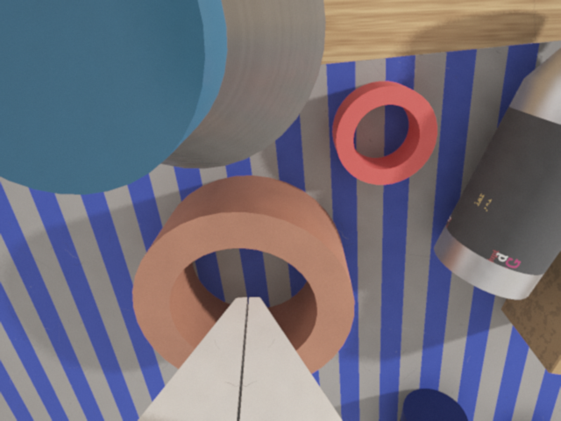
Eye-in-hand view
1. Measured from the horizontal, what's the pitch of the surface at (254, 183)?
90 deg.
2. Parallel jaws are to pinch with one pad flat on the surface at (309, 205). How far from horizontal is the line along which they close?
0 deg.
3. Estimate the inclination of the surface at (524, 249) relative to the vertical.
81 deg.
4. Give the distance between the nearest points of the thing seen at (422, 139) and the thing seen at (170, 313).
2.8 cm.
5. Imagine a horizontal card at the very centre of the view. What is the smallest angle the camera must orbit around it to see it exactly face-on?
25 deg.
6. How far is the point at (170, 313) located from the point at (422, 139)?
15.4 cm.
